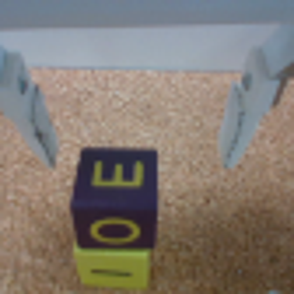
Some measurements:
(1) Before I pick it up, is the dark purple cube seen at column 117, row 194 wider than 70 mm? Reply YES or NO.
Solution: NO
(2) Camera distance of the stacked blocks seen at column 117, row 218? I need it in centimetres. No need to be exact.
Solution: 15 cm
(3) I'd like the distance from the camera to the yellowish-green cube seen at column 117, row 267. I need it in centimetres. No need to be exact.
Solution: 18 cm
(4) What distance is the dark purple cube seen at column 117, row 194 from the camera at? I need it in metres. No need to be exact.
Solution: 0.15 m
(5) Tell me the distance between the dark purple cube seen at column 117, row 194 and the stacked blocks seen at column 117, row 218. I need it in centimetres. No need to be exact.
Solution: 1 cm
